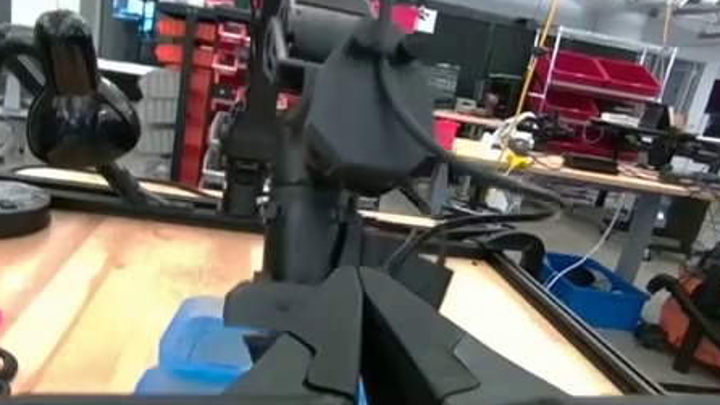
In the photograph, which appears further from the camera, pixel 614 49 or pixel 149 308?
pixel 614 49

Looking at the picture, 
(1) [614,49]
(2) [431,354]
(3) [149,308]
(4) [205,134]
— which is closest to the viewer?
(2) [431,354]

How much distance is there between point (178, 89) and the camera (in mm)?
2388

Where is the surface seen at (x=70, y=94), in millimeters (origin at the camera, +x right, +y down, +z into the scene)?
(-302, -113, 512)

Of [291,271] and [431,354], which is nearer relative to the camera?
[431,354]

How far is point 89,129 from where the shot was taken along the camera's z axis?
538 mm

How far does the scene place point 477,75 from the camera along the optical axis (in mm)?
4234

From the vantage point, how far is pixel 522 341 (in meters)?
0.556

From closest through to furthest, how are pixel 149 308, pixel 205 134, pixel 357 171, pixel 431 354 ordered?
pixel 431 354
pixel 357 171
pixel 149 308
pixel 205 134

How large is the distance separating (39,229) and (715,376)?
8.962 ft

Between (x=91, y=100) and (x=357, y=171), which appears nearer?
(x=357, y=171)

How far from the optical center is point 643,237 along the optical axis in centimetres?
317.0

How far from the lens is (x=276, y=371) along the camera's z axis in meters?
0.063

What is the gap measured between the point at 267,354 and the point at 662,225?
4.407 metres

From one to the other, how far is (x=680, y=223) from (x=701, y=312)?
1649 mm

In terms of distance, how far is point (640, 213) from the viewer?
3169 mm

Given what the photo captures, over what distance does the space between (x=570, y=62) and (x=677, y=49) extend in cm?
221.9

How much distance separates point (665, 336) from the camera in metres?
2.586

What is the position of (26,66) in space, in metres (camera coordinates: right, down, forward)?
(-0.368, -0.150, 0.537)

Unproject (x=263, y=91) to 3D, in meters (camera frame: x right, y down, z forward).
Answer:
(-0.117, -0.135, 0.624)

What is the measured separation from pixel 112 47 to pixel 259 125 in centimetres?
441.2

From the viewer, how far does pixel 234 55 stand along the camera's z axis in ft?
7.506

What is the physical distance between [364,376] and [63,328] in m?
0.399
